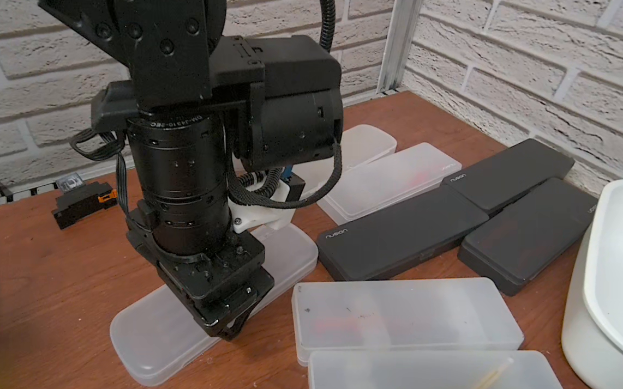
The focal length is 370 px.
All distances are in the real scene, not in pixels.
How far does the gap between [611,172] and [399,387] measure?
0.458m

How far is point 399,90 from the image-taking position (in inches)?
32.26

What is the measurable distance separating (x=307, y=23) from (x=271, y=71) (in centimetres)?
49.8

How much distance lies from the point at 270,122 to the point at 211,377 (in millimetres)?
208

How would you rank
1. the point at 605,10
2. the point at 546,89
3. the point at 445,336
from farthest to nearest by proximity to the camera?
the point at 546,89, the point at 605,10, the point at 445,336

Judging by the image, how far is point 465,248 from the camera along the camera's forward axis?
410mm

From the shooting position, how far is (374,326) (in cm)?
32.0

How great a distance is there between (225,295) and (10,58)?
41.8 cm

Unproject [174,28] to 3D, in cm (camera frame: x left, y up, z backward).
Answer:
(6.2, 6.9, -16.7)

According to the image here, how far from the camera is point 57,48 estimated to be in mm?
453

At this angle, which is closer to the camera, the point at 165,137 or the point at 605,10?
the point at 165,137

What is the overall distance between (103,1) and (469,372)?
13.13 inches

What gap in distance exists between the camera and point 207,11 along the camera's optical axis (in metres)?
0.175

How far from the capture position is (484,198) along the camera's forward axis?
467 mm

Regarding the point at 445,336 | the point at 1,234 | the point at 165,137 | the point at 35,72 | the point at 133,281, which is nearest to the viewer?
the point at 165,137

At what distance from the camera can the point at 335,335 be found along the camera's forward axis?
1.015 feet

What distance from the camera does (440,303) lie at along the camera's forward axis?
0.347 metres

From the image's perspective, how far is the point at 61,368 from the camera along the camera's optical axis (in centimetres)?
28.0

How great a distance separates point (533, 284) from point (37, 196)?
58.5cm

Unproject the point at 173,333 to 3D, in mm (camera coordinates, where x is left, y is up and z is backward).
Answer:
(124, -116, -306)

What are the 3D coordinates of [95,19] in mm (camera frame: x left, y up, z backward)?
(91, 68, -153)

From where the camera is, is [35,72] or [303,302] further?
[35,72]

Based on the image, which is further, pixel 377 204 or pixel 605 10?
pixel 605 10
